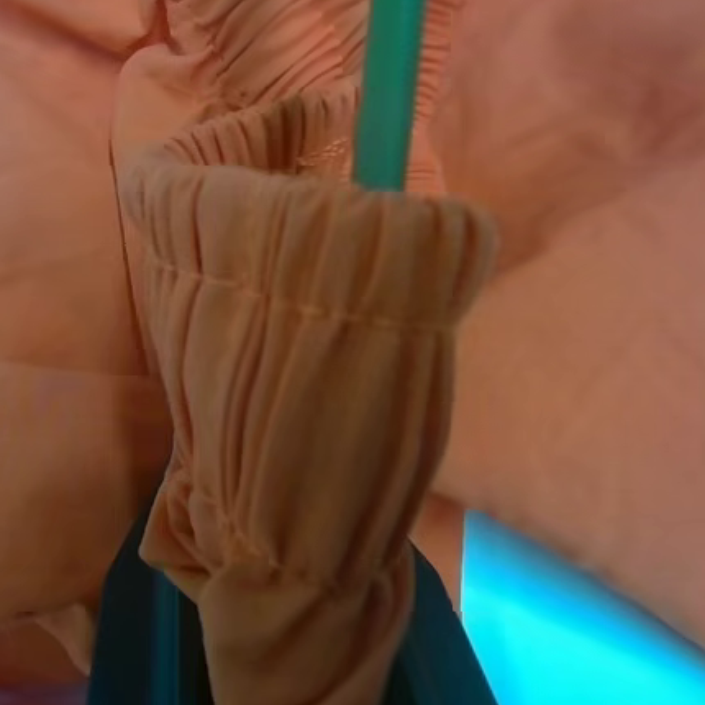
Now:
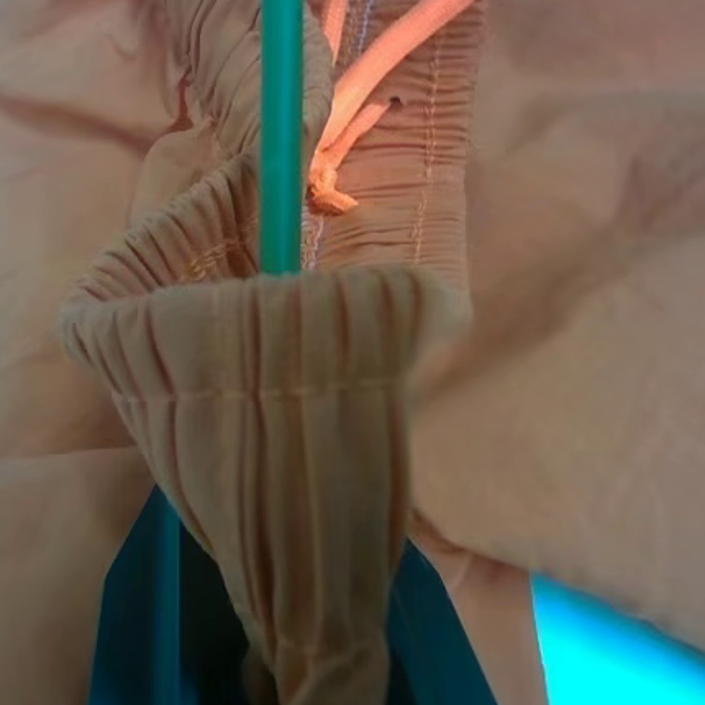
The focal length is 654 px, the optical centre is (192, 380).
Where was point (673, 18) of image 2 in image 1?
out of view
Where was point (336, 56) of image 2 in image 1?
out of view
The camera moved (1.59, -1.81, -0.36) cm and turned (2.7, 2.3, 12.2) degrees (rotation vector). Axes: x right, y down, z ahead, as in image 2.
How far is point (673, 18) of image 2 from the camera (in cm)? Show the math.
Match in image 1: out of view, so can't triangulate
Depth: about 13.4 cm
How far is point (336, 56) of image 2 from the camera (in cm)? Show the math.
Match in image 1: out of view, so can't triangulate
Depth: about 12.2 cm
